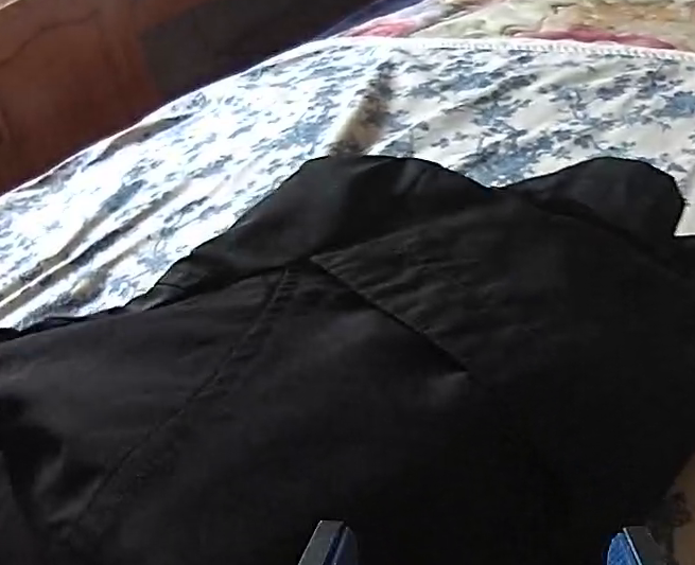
Distance to the spot at (113, 51) exceeds distance to the spot at (454, 158) by how much?
a: 1.497 m
b: 0.709 m
c: 0.336 m
d: 3.160 m
b
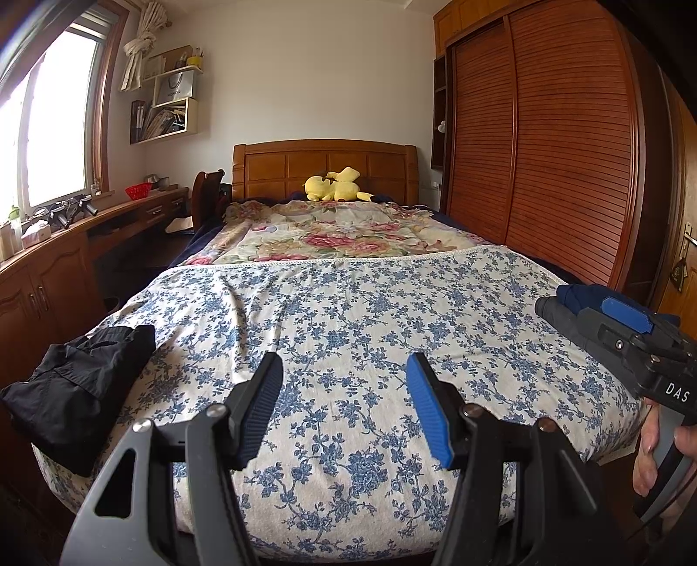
Distance to the spot at (400, 70) exceeds distance to the spot at (492, 385) by how much?
a: 0.296 m
b: 0.144 m
c: 1.243 m
d: 0.606 m
c
